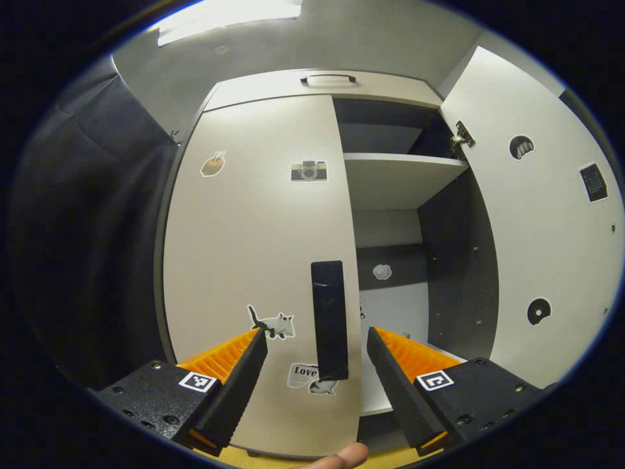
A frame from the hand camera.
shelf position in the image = 398,180
